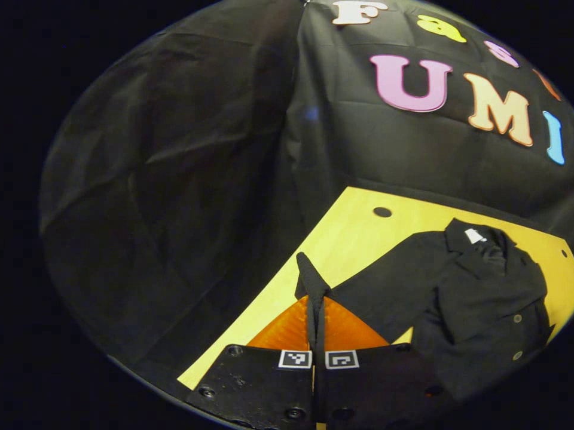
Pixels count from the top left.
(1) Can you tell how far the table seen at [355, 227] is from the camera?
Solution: 38.2 centimetres.
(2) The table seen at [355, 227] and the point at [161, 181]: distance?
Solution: 41.0 centimetres.
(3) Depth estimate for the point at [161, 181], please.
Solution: 30.1 centimetres.
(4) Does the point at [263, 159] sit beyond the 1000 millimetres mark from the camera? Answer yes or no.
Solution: No.
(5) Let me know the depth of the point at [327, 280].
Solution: 26.2 centimetres.
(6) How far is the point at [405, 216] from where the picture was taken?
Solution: 40.9 centimetres.
